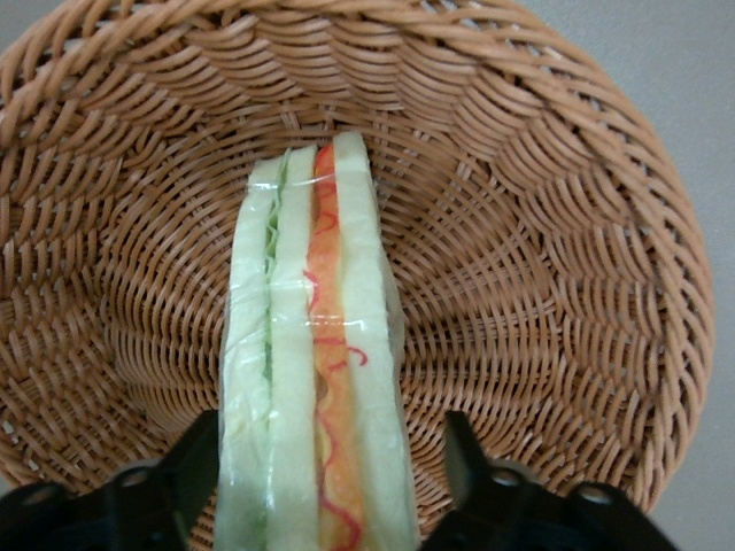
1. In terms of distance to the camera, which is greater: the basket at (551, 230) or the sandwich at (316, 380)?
basket
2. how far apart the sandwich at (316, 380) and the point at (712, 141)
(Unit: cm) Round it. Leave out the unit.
18
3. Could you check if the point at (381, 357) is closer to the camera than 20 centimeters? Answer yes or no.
yes
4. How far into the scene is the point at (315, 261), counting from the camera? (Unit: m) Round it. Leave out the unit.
0.14
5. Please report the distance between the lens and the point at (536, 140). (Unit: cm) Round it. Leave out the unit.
14
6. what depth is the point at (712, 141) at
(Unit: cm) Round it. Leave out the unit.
17
